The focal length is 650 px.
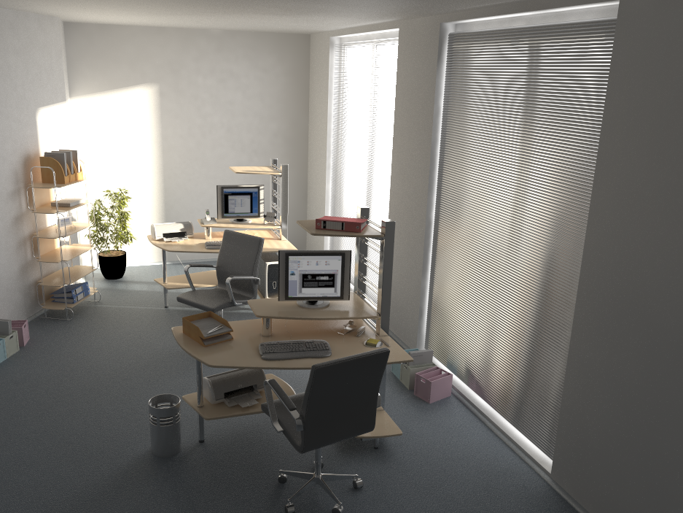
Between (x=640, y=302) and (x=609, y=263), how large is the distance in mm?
294

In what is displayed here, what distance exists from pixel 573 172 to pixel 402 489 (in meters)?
2.24

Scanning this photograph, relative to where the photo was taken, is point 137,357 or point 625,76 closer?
point 625,76

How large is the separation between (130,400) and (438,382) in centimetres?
245

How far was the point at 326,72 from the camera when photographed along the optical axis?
26.2 ft

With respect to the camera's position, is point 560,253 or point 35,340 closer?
point 560,253

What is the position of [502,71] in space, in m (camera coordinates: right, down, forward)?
(1.13, -1.30, 4.59)

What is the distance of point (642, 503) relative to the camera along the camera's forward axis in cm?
349

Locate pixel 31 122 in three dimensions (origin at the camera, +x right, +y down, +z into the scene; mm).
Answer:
(-3086, -1329, 6411)

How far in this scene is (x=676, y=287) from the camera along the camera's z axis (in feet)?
10.5

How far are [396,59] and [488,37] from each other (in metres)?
1.87

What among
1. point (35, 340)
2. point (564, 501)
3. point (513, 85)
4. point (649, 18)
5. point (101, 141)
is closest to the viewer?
point (649, 18)

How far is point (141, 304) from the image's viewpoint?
280 inches

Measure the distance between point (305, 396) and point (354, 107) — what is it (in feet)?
15.0

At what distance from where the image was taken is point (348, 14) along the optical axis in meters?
5.50

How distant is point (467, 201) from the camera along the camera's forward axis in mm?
5140

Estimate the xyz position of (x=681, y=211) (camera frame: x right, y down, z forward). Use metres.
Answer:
(1.64, -0.22, 3.15)

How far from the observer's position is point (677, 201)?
3165 millimetres

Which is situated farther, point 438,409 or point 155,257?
point 155,257

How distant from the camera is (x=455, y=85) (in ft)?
17.1

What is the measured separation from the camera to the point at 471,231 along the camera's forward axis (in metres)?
5.11

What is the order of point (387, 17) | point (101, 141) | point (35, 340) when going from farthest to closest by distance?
point (101, 141), point (35, 340), point (387, 17)

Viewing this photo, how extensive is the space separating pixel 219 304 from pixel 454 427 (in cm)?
224
